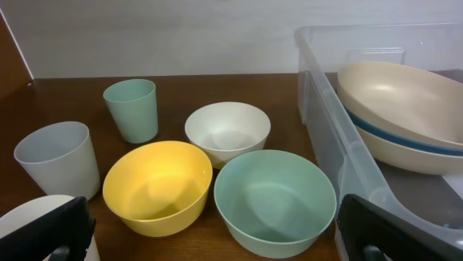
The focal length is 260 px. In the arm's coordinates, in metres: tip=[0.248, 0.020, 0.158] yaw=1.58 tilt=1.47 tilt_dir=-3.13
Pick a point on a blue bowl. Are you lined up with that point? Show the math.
Blue bowl: at (427, 148)
Where the gripper would land if lowered straight down: below the picture
Gap right in the picture ≈ 0.216 m
Gap up in the picture ≈ 0.150 m
Picture right, in the arm's axes = (cos(yaw), sin(yaw)) = (cos(1.58), sin(1.58)) = (-0.009, 1.000)
Picture up, in the arm's axes = (-sin(yaw), cos(yaw)) = (-1.000, -0.009)
Move = gap right × picture right + gap up × picture up = 0.216 × (-0.009, 1.000) + 0.150 × (-1.000, -0.009) = (-0.152, 0.215) m
Target = tip + move = (0.248, 0.020) + (-0.152, 0.215) = (0.096, 0.235) m
Length of the move = √((-0.152)² + 0.215²) = 0.263 m
Lined up (within 0.02 m)? 0.263 ≥ 0.02, so no
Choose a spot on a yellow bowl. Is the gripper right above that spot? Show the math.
Yellow bowl: at (156, 185)
Where the gripper would land if lowered straight down: below the picture
Gap right in the picture ≈ -0.082 m
Gap up in the picture ≈ 0.157 m
Picture right, in the arm's axes = (cos(yaw), sin(yaw)) = (cos(1.58), sin(1.58)) = (-0.009, 1.000)
Picture up, in the arm's axes = (-sin(yaw), cos(yaw)) = (-1.000, -0.009)
Move = gap right × picture right + gap up × picture up = -0.082 × (-0.009, 1.000) + 0.157 × (-1.000, -0.009) = (-0.156, -0.083) m
Target = tip + move = (0.248, 0.020) + (-0.156, -0.083) = (0.092, -0.063) m
Length of the move = √((-0.156)² + (-0.083)²) = 0.177 m
Lined up (within 0.02 m)? 0.177 ≥ 0.02, so no
